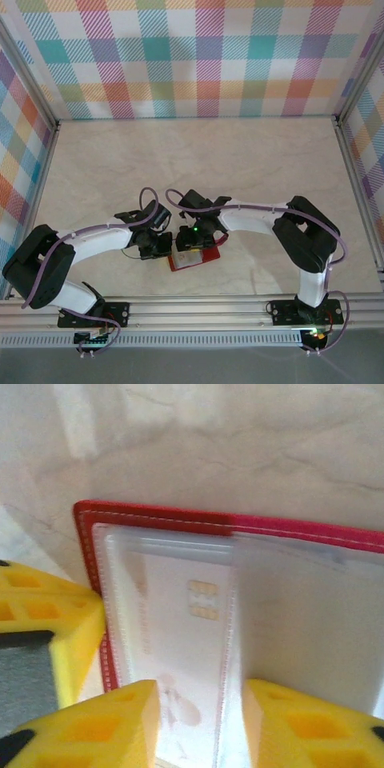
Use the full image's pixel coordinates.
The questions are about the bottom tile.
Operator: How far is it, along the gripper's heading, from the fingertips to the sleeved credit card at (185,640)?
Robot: Approximately 0.6 in
